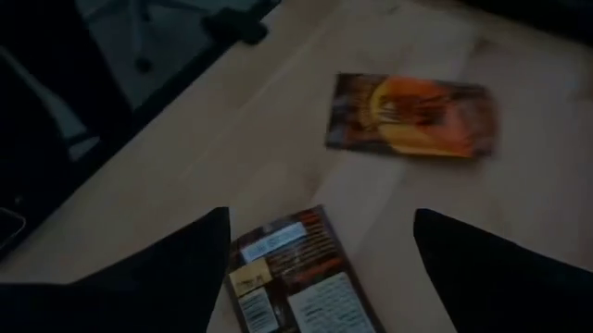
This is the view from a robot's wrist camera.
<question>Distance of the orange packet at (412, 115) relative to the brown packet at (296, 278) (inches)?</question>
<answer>6.0</answer>
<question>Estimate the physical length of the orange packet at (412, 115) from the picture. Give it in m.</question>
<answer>0.128</answer>
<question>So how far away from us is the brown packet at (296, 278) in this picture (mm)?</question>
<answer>182</answer>
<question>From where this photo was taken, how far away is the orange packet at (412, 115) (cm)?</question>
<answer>23.9</answer>
